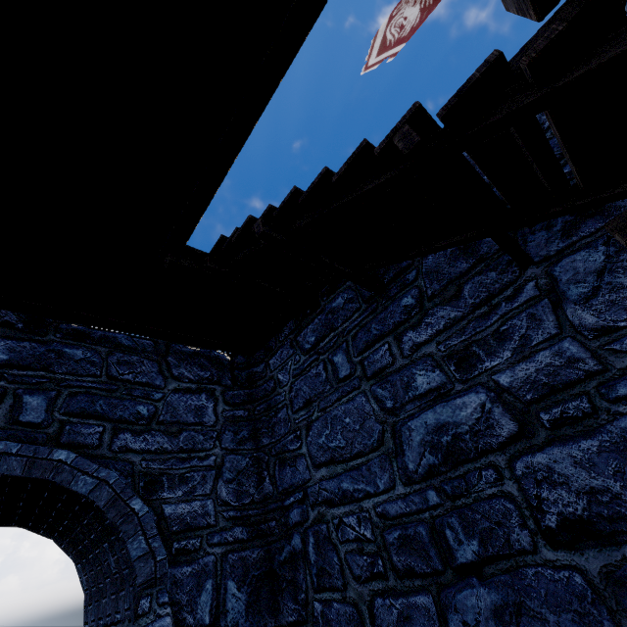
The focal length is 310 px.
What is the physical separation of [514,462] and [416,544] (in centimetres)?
115

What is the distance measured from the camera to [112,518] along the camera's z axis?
3.21 metres

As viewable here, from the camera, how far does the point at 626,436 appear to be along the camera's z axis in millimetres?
1954

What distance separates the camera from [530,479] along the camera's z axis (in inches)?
88.9

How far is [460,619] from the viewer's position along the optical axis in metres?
2.36

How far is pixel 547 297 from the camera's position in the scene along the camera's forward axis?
2.46 meters

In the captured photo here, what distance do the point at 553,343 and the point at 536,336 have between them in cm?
12

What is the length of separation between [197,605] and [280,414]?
2.21m

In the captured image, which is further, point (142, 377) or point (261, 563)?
point (142, 377)

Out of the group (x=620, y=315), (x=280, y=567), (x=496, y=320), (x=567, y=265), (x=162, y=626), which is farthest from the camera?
(x=280, y=567)

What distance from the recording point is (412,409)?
3086mm

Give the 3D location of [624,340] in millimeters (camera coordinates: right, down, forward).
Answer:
(2054, 178, 2070)

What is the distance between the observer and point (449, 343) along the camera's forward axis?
2.97m

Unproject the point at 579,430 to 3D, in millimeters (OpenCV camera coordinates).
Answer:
(1803, 794, 2125)

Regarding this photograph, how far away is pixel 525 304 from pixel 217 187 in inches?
115

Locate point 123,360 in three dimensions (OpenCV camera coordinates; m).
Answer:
(-2.62, 0.64, 4.34)

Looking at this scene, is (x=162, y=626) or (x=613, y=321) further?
(x=162, y=626)

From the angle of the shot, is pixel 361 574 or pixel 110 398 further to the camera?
pixel 110 398

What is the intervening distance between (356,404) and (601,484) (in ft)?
6.96

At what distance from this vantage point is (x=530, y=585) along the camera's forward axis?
6.94 feet

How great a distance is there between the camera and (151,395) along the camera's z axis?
429 cm

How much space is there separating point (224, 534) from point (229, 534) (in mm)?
66

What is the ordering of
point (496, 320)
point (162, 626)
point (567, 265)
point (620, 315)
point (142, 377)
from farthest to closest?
point (142, 377), point (162, 626), point (496, 320), point (567, 265), point (620, 315)
